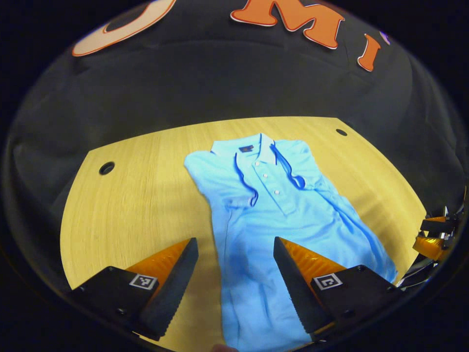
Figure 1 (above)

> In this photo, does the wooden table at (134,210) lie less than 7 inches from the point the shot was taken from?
No
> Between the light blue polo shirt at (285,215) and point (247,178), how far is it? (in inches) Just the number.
4.4
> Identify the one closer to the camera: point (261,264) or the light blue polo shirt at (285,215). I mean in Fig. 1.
point (261,264)
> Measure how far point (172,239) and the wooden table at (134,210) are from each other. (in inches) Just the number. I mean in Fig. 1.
4.2
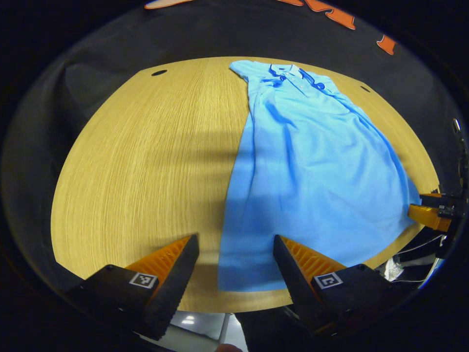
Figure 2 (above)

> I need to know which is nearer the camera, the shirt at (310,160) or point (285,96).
shirt at (310,160)
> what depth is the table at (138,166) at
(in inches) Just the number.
7.5
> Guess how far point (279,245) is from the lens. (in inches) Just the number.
4.9
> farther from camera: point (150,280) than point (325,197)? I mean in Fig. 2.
No
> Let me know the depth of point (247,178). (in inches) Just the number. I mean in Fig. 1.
12.5
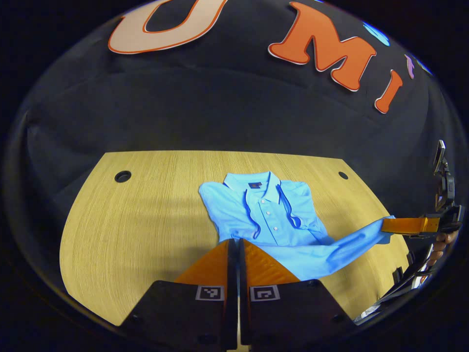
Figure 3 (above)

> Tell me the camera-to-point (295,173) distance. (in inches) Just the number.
20.6
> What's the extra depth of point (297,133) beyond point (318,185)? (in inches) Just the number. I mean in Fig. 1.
6.5
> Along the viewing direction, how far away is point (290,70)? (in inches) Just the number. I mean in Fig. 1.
13.7
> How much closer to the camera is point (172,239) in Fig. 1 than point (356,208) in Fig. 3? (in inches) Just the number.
7.7
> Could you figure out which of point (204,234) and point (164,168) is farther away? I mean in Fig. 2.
point (164,168)
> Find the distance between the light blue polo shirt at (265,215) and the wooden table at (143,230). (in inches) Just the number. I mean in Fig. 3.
11.1
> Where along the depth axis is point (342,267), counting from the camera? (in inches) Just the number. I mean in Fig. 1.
2.8
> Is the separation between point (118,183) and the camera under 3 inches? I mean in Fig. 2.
No
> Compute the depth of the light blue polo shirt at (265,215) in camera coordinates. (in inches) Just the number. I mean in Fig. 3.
14.1
